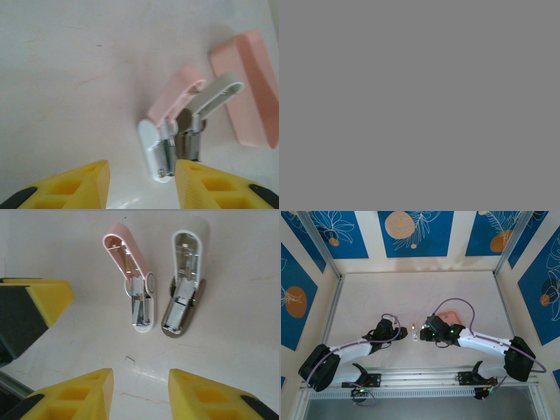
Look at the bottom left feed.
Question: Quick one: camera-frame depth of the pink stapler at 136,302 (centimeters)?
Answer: 18.5 cm

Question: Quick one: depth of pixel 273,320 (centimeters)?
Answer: 14.5 cm

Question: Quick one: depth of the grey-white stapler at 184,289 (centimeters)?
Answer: 16.0 cm

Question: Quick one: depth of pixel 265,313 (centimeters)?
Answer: 14.7 cm

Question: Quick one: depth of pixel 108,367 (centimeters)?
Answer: 22.6 cm

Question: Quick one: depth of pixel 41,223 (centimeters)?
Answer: 29.2 cm

